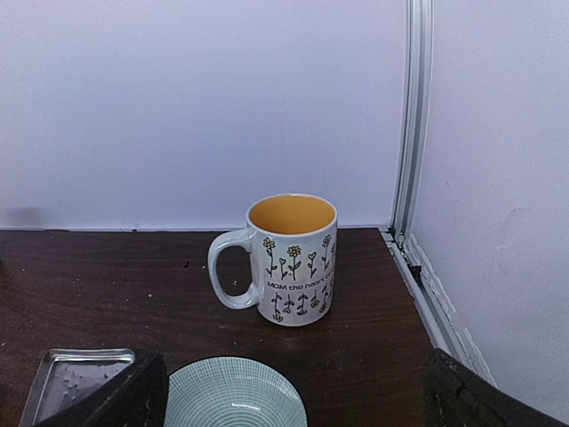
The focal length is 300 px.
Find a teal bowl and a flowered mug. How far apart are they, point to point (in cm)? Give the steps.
Teal bowl: at (228, 391), depth: about 20.5 cm
Flowered mug: at (287, 237), depth: about 24.9 cm
Gap across the image: about 12.9 cm
Depth gap = 24.9 - 20.5 = 4.4 cm
Distance = sqrt(gap across the image^2 + depth gap^2) = sqrt(12.9^2 + 4.4^2) = 13.6 cm
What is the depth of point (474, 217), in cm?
31.1
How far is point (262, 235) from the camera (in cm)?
25.6
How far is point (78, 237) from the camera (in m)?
0.470
